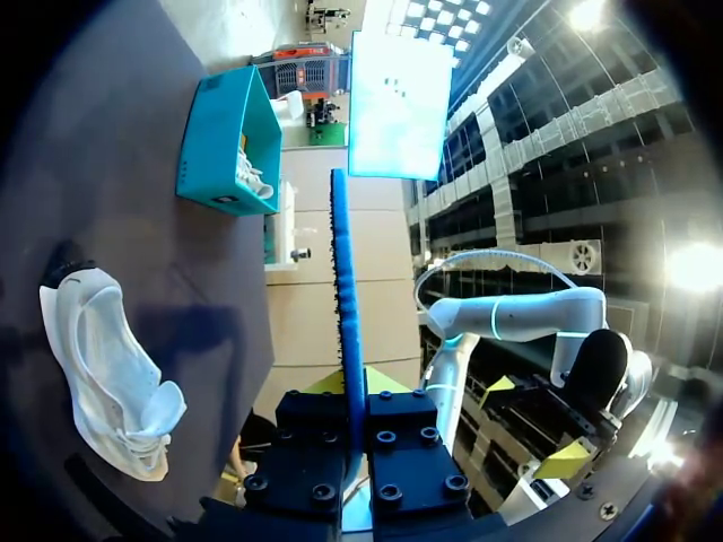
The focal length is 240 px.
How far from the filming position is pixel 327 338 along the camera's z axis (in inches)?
89.00

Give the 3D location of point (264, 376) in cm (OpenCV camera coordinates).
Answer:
(-39.6, 42.1, 88.8)

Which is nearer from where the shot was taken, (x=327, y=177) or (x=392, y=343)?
(x=392, y=343)

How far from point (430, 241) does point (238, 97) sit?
7.53m

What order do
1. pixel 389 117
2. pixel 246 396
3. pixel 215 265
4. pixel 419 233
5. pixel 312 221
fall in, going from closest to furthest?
pixel 215 265 → pixel 246 396 → pixel 389 117 → pixel 312 221 → pixel 419 233

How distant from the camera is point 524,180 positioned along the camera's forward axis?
3845 millimetres

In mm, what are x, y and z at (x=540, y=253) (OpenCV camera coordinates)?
(3408, -434, 3537)

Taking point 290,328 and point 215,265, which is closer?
point 215,265

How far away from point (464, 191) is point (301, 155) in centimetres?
460.8

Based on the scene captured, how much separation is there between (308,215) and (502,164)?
14.494 feet

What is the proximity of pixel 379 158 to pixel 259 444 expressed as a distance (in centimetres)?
204.7

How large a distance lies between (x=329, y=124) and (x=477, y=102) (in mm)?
4354

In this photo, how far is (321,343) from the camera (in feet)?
7.37

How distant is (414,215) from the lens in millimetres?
7636

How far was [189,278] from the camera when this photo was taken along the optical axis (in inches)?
16.28

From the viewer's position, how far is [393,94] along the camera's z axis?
114.8cm

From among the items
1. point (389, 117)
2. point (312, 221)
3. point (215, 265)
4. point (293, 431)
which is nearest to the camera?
point (293, 431)

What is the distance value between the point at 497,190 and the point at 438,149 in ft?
13.18

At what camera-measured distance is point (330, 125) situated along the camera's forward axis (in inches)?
244.20

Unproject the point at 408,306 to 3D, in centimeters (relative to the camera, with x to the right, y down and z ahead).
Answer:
(49.7, 30.3, 237.1)

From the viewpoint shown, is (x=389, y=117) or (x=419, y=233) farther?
(x=419, y=233)

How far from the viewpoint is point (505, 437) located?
378.0 cm

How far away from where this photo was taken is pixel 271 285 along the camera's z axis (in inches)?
90.25
